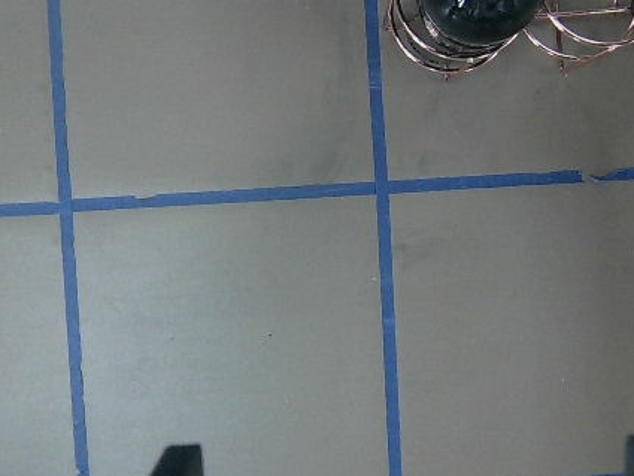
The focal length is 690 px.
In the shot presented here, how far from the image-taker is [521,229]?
0.52 metres

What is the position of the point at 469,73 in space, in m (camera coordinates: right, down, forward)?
(0.116, -0.125, 0.515)

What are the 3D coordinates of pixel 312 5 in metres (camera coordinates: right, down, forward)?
(-0.004, -0.178, 0.518)

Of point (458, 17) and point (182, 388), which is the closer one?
point (458, 17)

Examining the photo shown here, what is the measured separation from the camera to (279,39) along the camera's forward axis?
52.2 centimetres

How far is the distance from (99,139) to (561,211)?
360 mm

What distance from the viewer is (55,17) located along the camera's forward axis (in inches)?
20.97

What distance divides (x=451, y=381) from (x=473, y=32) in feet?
0.94

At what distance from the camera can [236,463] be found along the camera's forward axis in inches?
21.90

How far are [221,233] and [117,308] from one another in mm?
100

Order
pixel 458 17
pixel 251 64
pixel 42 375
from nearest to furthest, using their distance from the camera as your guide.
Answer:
pixel 458 17, pixel 251 64, pixel 42 375

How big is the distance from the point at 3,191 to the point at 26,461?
0.697 feet

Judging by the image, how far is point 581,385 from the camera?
1.744 feet

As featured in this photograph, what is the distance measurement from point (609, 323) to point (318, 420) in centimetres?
23.8

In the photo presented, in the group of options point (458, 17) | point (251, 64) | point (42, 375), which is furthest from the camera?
point (42, 375)

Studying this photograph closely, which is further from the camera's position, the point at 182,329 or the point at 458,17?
the point at 182,329

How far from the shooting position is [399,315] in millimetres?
536

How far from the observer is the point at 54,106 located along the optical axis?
53.9cm

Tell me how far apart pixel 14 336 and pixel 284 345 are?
0.21m

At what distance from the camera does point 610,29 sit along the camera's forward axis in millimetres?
504

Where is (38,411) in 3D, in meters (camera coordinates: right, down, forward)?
(-0.217, 0.134, 0.563)

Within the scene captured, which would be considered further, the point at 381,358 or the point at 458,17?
the point at 381,358

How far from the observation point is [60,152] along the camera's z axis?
1.779ft
